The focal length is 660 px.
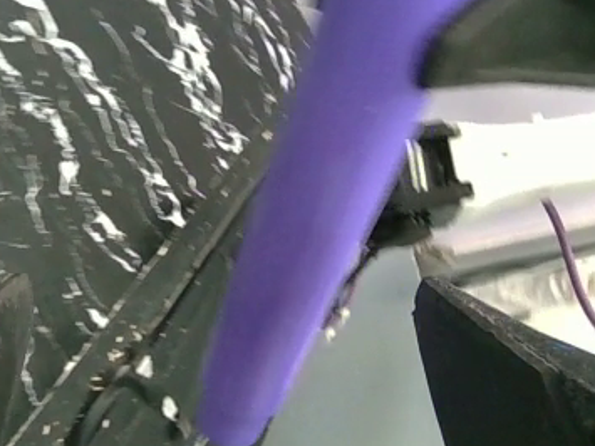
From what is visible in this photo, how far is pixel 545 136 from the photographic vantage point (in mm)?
486

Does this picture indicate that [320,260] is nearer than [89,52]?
Yes

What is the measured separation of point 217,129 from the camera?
514mm

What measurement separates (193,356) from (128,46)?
8.40 inches

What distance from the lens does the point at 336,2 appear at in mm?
149

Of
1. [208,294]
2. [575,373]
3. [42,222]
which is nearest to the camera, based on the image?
[575,373]

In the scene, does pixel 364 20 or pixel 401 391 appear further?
pixel 401 391

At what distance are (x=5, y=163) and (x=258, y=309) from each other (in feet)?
0.650

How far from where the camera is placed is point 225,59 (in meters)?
0.553

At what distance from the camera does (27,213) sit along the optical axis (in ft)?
1.074

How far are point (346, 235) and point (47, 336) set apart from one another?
0.208m

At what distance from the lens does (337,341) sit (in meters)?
0.601

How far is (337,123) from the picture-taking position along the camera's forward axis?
15.7 cm

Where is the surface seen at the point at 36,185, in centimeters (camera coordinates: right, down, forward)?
(-13.9, -2.0, 33.7)

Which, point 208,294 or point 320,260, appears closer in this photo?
point 320,260

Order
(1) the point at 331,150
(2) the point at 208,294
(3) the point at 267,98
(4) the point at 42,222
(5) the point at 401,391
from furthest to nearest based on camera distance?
(5) the point at 401,391, (3) the point at 267,98, (2) the point at 208,294, (4) the point at 42,222, (1) the point at 331,150

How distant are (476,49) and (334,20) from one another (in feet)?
0.105

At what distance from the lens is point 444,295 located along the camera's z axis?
0.135m

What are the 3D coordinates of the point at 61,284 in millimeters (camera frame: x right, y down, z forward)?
(-125, 32, 336)

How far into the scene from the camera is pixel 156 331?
0.399 meters

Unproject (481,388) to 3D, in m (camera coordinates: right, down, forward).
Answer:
(0.031, 0.028, 0.115)

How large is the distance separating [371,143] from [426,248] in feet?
2.289

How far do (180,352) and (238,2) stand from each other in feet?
1.132
